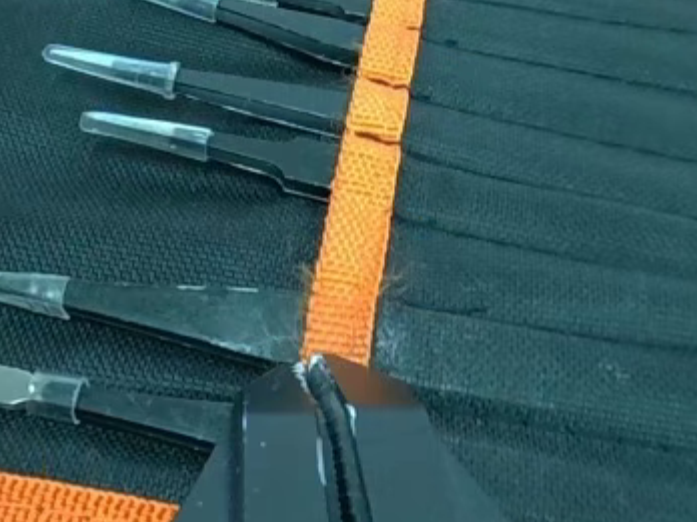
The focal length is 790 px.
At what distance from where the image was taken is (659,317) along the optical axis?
0.405 feet

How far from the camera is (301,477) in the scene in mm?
68

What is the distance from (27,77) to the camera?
14.1 cm

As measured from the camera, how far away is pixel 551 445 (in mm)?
110

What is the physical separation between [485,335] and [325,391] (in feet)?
0.13

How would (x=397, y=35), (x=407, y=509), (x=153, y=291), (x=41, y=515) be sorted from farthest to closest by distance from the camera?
(x=397, y=35) > (x=153, y=291) > (x=41, y=515) > (x=407, y=509)

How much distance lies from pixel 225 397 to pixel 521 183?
0.214 feet

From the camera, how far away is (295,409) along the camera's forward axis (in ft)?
0.26

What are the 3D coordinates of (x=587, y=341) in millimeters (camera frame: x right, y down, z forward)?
(34, 12, 120)

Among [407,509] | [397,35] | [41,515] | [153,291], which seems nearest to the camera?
[407,509]

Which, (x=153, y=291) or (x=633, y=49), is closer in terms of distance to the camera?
(x=153, y=291)

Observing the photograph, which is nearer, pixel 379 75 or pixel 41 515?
pixel 41 515

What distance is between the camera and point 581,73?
0.531 feet

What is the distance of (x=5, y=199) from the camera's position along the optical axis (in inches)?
4.87

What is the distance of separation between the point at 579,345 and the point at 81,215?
7.9cm

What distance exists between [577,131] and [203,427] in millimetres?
90

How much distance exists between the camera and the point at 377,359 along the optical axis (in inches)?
4.31

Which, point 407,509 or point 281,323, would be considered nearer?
point 407,509

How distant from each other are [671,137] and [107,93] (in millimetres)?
102

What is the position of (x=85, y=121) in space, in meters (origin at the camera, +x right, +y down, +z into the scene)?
(-0.046, -0.024, 0.135)

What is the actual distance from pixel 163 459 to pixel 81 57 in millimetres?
81

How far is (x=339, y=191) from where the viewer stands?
0.407 feet

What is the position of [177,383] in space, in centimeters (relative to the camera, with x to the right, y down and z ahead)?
(-2.4, 1.7, 10.8)
